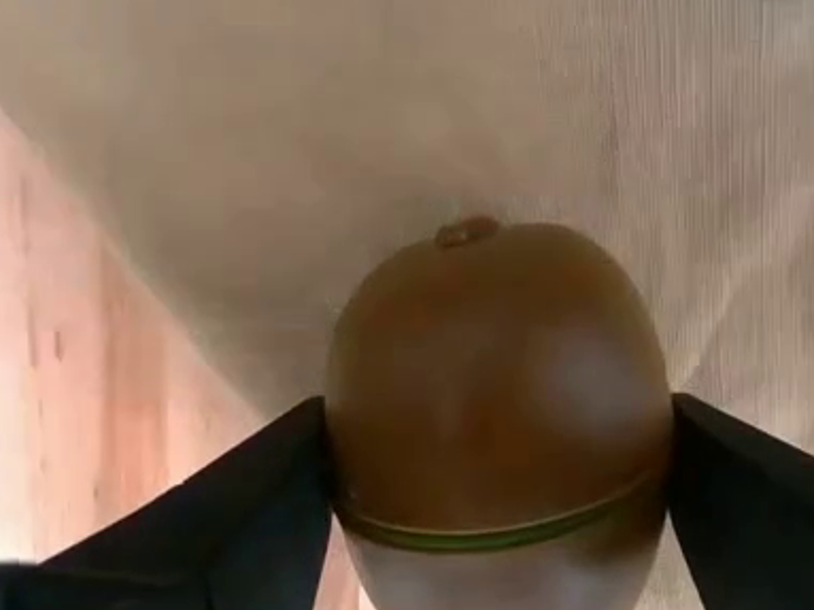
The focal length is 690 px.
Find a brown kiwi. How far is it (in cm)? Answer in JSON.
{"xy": [500, 404], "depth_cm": 8.5}
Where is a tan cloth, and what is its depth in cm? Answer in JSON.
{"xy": [793, 100], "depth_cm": 9.7}
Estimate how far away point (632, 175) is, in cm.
10.1
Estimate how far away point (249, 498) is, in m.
0.072
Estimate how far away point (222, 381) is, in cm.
13.6
